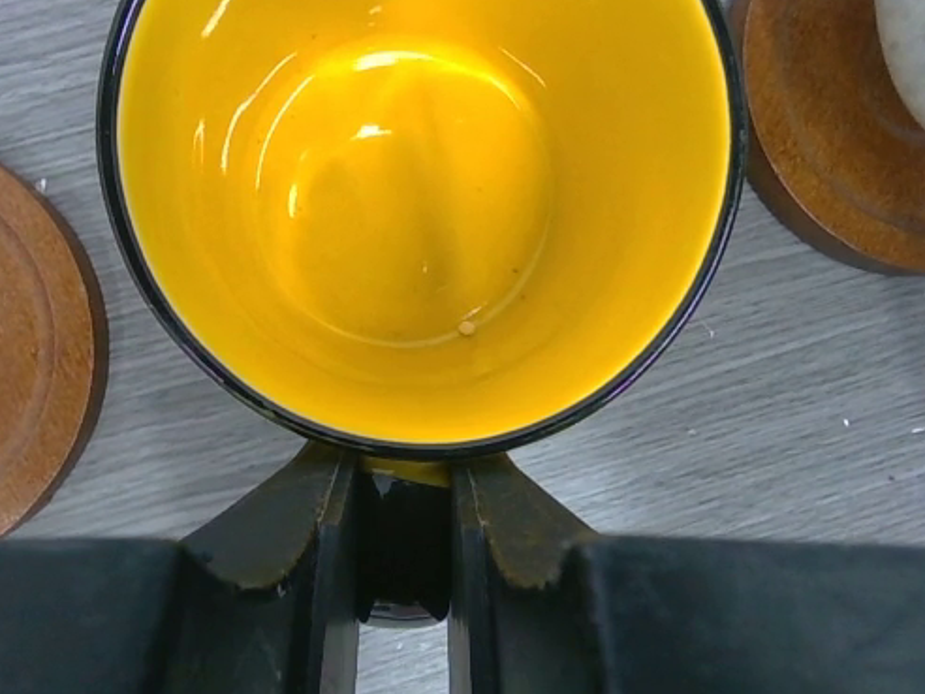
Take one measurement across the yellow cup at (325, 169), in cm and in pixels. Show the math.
Physical size ~ 8.6 cm
Opposite edges: (102, 169), (739, 169)
Size in the image = 739 - 102 = 637 px
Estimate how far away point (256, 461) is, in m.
0.191
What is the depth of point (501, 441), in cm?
10.0
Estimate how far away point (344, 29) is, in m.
0.125
